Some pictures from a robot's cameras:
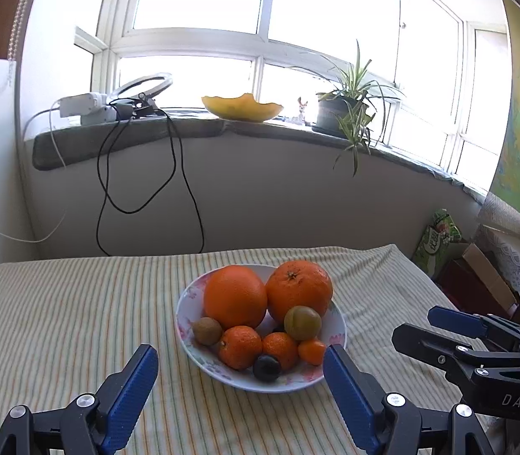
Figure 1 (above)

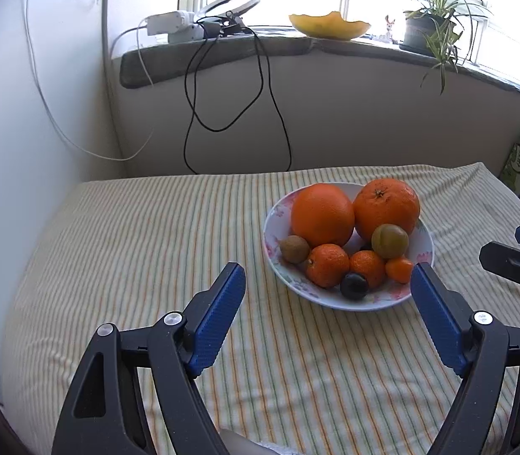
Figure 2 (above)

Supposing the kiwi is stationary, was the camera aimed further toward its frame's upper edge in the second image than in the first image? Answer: no
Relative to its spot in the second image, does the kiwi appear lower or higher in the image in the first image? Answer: lower
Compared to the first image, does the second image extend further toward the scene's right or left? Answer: left
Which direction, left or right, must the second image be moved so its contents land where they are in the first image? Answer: left
